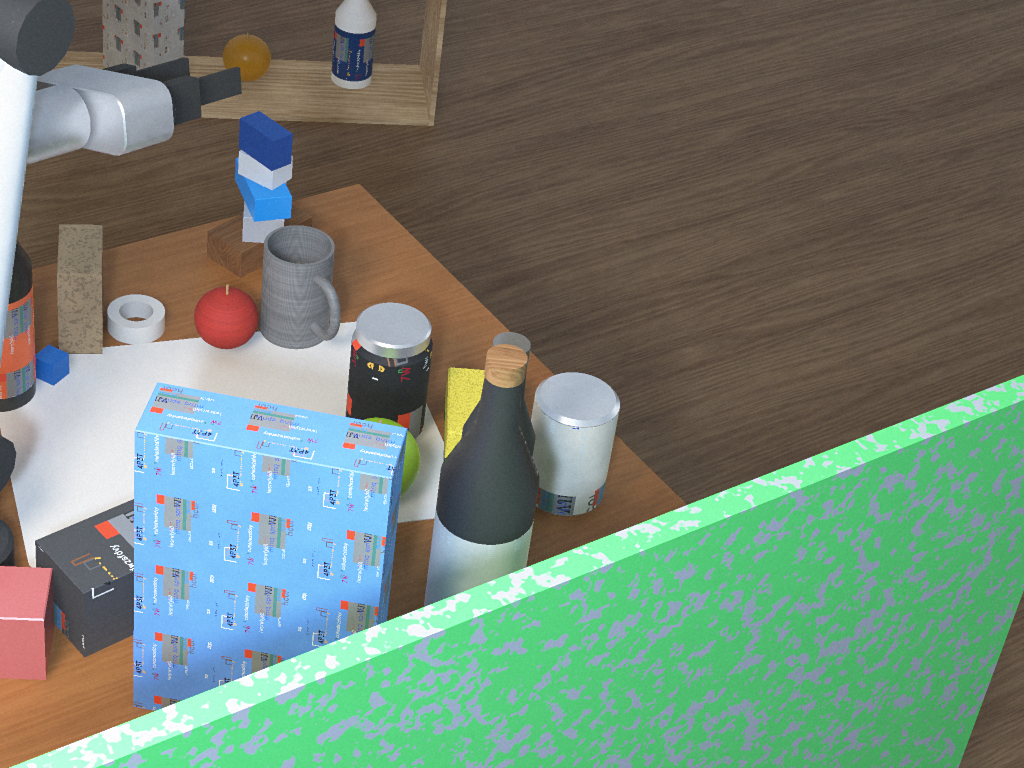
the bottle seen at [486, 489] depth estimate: 5.1 feet
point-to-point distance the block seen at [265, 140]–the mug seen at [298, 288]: 0.5 feet
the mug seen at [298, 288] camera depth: 6.3 feet
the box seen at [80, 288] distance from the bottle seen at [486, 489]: 1.7 feet
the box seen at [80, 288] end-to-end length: 0.4 feet
